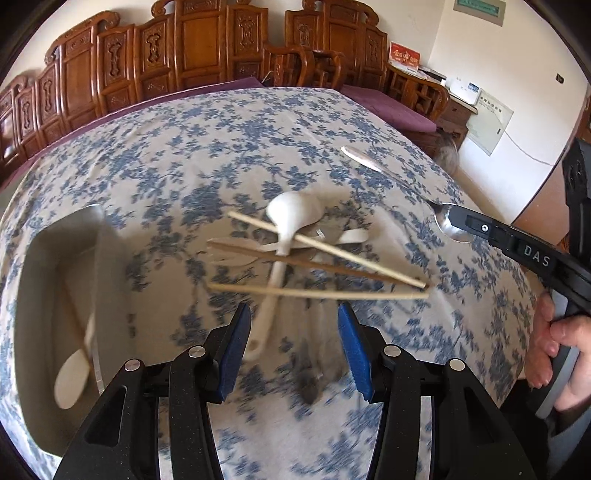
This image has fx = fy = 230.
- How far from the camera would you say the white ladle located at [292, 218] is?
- Roughly 19.5 cm
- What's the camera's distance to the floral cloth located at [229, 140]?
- Roughly 30.9 cm
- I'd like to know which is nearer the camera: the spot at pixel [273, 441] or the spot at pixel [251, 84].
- The spot at pixel [273, 441]
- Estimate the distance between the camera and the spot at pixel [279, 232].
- Roughly 19.5 cm
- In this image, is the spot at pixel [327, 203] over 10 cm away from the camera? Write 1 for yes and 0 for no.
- 1
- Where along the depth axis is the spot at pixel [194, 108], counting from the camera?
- Roughly 39.3 cm
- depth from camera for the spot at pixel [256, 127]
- Roughly 34.5 cm
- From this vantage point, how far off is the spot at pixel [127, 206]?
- Roughly 21.4 cm
